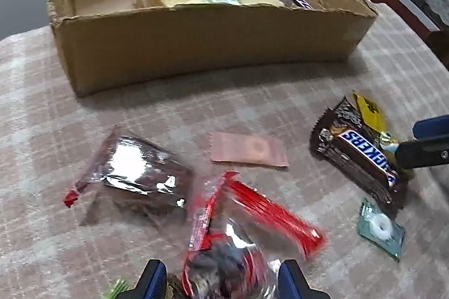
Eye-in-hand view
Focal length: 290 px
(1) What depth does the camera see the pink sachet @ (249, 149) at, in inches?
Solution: 6.9
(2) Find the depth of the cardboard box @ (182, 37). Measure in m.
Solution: 0.154
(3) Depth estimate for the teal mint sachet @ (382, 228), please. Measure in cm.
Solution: 17.1
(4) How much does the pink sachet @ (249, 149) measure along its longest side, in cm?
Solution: 4.9
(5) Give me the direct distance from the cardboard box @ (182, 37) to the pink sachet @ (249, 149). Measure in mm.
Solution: 81
